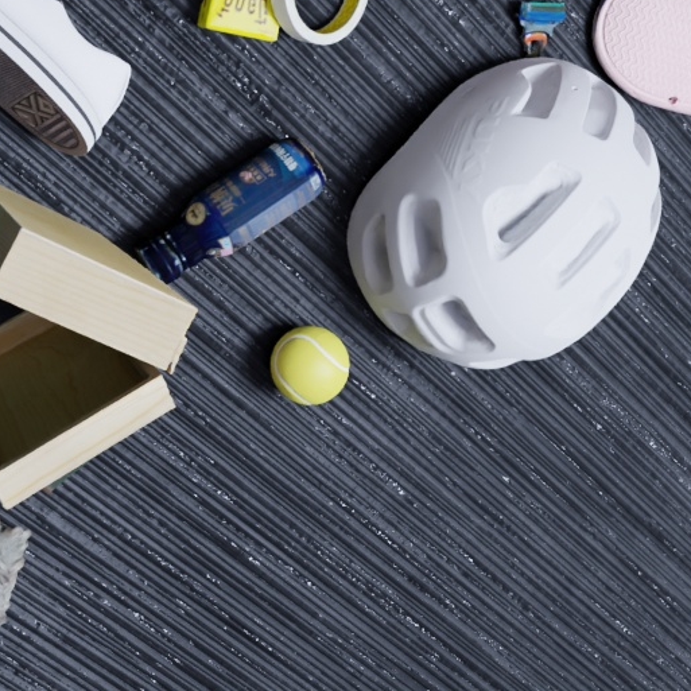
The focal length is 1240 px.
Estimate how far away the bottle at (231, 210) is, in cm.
98.2
